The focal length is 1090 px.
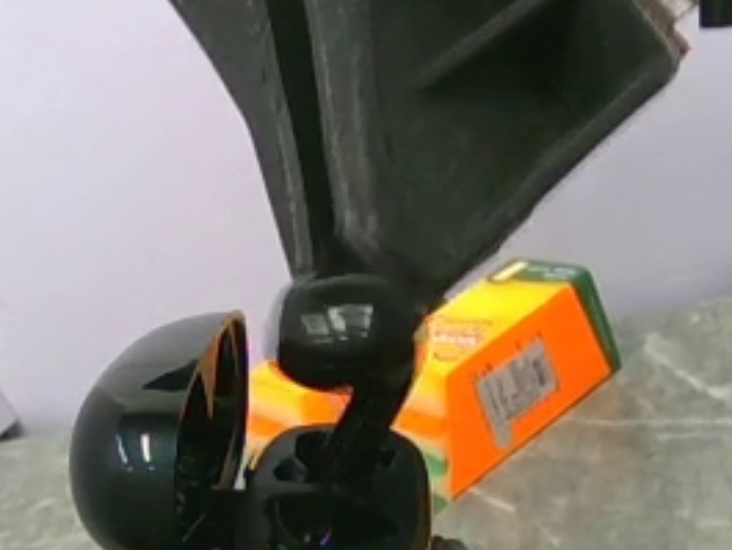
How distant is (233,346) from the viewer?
0.451 ft

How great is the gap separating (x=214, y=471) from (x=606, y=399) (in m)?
0.52

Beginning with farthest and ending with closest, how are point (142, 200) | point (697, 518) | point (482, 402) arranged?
point (142, 200), point (482, 402), point (697, 518)

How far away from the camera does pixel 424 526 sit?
0.12 m

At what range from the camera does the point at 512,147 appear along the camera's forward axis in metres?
0.16

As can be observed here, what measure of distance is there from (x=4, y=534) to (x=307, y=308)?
713 millimetres

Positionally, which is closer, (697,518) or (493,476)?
(697,518)

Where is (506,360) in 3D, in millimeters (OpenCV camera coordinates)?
(77, 48, 587)

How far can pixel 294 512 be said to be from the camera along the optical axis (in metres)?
0.12

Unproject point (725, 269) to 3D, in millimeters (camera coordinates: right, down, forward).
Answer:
(236, -2, 712)

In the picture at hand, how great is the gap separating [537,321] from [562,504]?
108mm

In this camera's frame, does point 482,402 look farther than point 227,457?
Yes

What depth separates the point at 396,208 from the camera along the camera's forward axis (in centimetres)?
13.5

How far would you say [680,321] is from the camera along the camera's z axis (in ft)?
2.16

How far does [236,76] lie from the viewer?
0.18 m

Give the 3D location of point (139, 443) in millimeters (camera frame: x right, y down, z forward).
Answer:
(-22, 17, 105)

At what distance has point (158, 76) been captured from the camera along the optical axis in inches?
30.64

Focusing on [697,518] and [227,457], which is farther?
[697,518]

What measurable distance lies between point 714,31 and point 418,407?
0.924ft

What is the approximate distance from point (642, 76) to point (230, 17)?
68 millimetres

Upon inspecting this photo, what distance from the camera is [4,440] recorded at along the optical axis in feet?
3.28

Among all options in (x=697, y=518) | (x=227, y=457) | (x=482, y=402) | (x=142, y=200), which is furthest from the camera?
(x=142, y=200)
